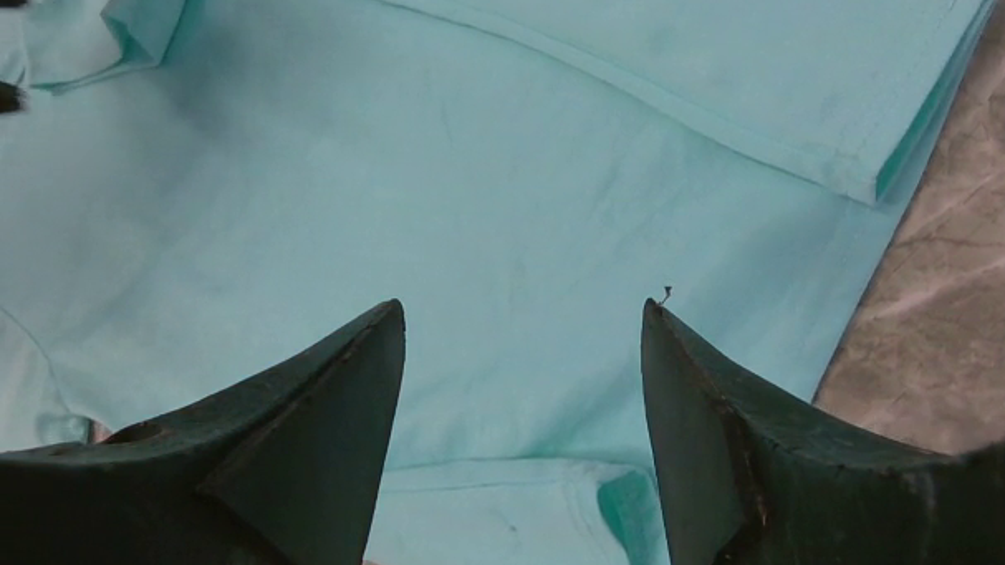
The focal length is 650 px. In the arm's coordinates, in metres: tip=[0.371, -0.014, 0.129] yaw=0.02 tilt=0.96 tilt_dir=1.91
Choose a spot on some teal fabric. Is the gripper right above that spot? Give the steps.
Teal fabric: at (509, 88)
Spot straight below the gripper: (653, 290)
Gap right in the picture ≈ -0.062 m
Gap up in the picture ≈ 0.085 m
Picture right, in the arm's axes = (cos(yaw), sin(yaw)) = (cos(0.02), sin(0.02)) = (1.000, 0.020)
Picture up, in the arm's axes = (-sin(yaw), cos(yaw)) = (-0.020, 1.000)
Move = gap right × picture right + gap up × picture up = -0.062 × (1.000, 0.020) + 0.085 × (-0.020, 1.000) = (-0.064, 0.084) m
Target = tip + move = (0.371, -0.014) + (-0.064, 0.084) = (0.307, 0.070) m
Length of the move = √((-0.064)² + 0.084²) = 0.106 m
Lined up (within 0.02 m)? 0.106 ≥ 0.02, so no
